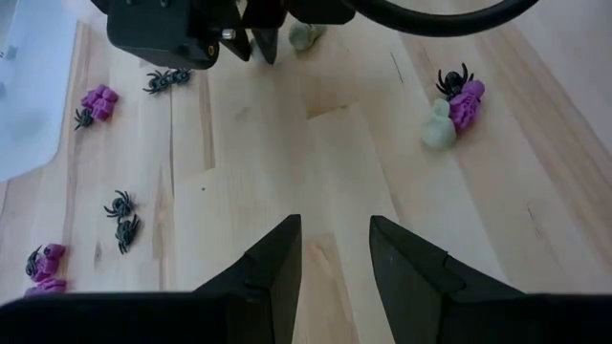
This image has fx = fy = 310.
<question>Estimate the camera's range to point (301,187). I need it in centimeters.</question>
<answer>It's about 23.0 centimeters away.</answer>
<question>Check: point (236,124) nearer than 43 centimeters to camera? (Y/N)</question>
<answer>Y</answer>
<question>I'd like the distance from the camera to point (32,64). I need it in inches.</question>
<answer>16.5 inches or so.</answer>
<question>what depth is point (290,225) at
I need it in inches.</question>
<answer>Estimated at 3.7 inches.</answer>
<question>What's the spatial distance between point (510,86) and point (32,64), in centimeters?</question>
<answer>My estimate is 56.3 centimeters.</answer>
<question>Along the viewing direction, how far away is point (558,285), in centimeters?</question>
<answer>16.2 centimeters.</answer>
